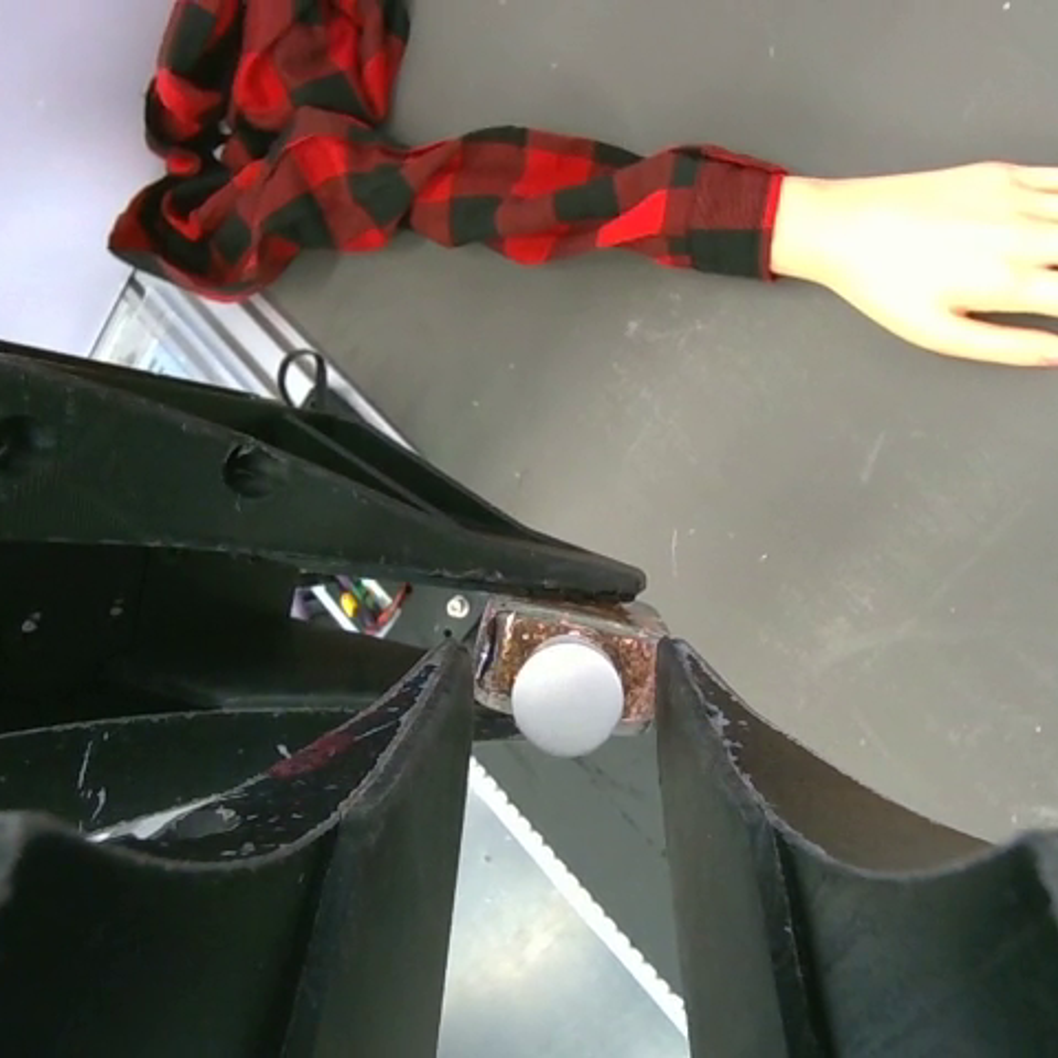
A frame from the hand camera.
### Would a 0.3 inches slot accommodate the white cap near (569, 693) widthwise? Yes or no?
no

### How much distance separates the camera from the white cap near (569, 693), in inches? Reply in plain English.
The white cap near (569, 693) has a depth from the camera of 5.5 inches.

